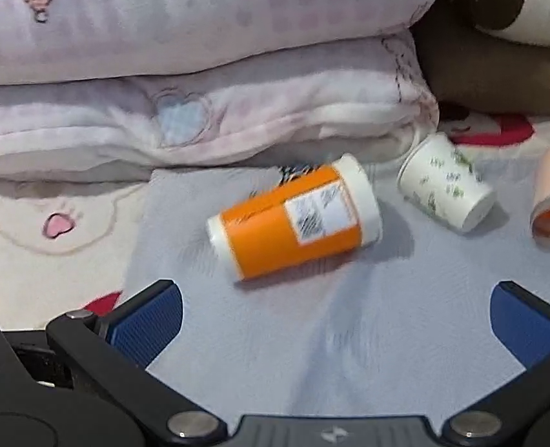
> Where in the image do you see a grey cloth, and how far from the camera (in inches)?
x=390, y=342, 14.5 in
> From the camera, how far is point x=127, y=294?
About 16.8 in.
